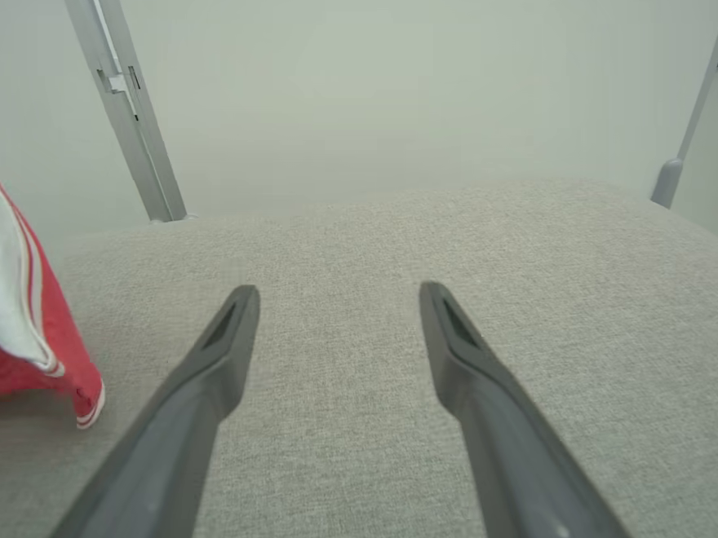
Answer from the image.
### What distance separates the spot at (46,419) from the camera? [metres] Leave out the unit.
0.210

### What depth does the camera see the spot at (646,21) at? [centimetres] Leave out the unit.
66.7

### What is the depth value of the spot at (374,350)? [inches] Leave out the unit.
9.7

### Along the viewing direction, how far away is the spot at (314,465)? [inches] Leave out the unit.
7.5

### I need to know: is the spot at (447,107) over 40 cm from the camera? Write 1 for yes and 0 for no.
1

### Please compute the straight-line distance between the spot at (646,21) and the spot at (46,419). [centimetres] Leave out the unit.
92.5

